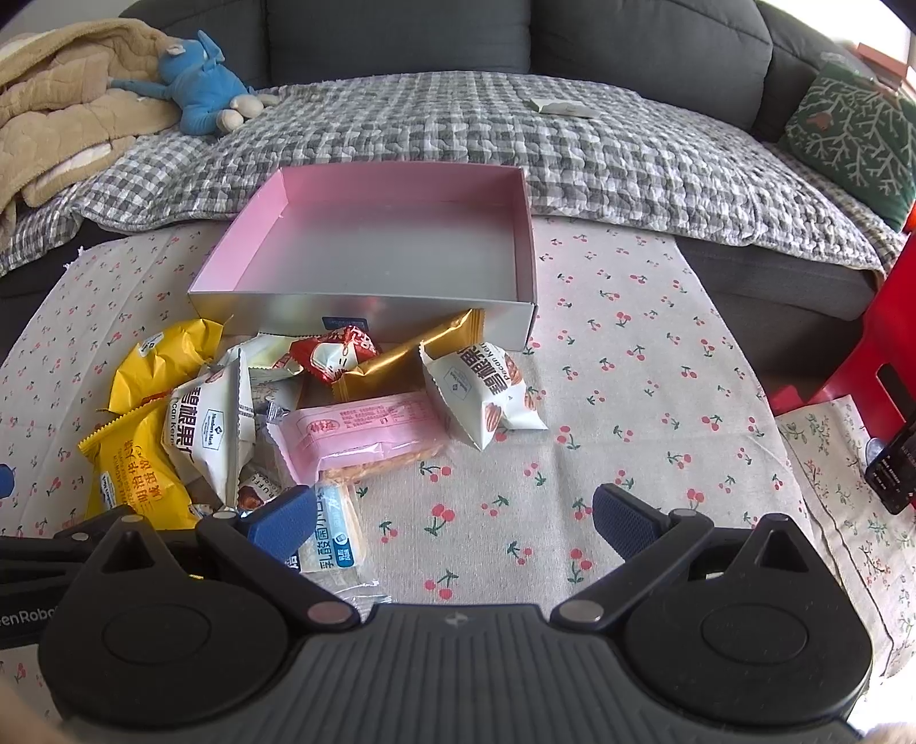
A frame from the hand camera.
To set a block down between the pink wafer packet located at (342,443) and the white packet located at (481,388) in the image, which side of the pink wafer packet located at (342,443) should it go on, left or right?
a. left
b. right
b.
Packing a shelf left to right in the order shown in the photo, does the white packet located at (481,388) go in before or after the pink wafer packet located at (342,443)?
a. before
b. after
b.
